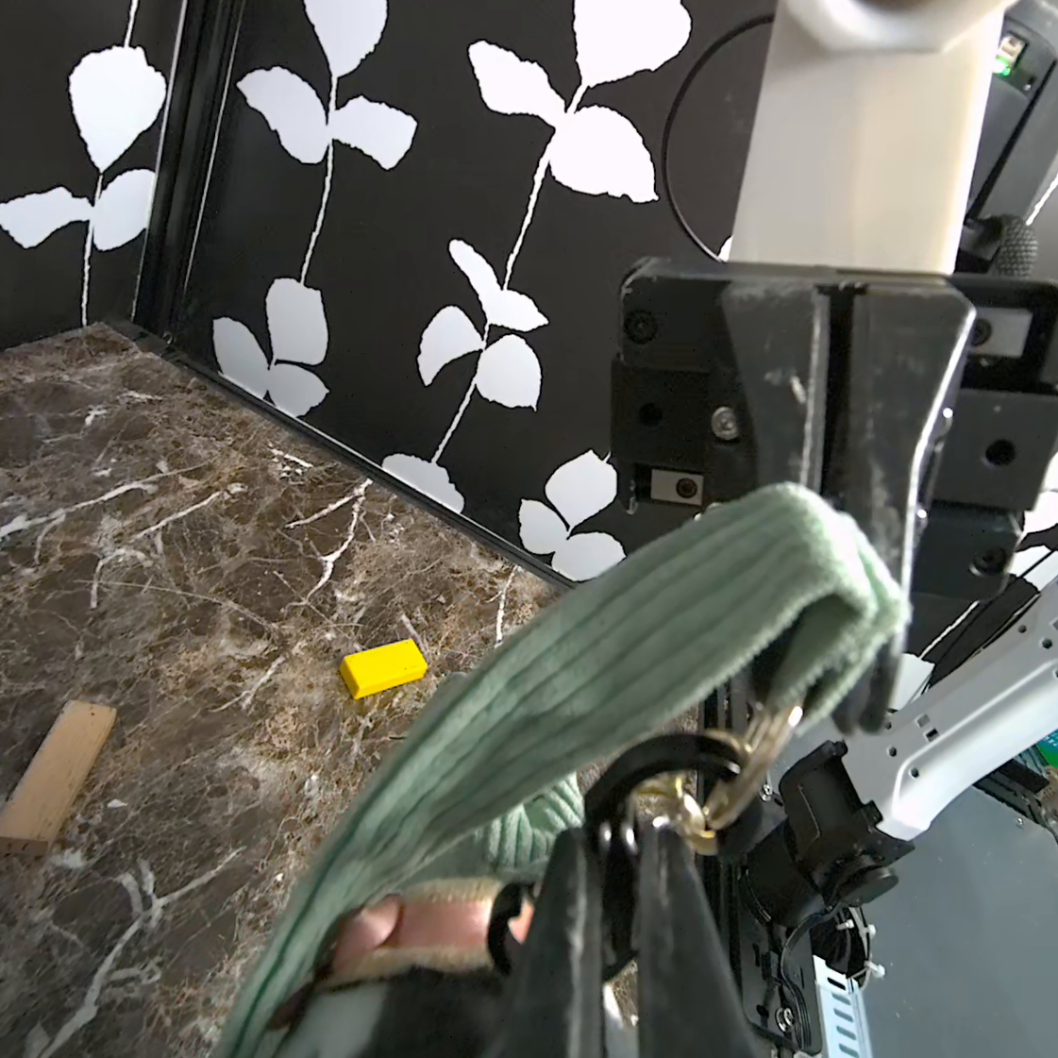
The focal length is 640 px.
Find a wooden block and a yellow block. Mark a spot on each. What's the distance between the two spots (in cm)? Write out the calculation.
Wooden block: pixel (37, 811), depth ≈ 32.3 cm
Yellow block: pixel (389, 665), depth ≈ 49.1 cm
Offset across the image ≈ 12.2 cm
Depth offset = 49.1 − 32.3 = 16.8 cm
Straight-line distance = √(offset across the image² + depth offset²) = √(12.2² + 16.8²) = 20.8 cm
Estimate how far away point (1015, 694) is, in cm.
39.1
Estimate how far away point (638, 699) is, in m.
0.082
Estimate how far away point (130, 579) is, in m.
0.452
